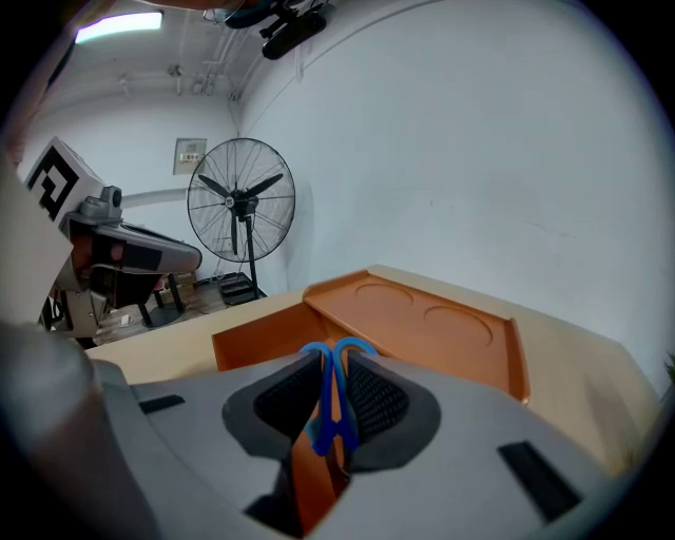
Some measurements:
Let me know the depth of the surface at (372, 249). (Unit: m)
0.637 m
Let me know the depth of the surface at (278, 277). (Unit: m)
1.311 m
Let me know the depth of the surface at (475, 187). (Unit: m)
0.345 m
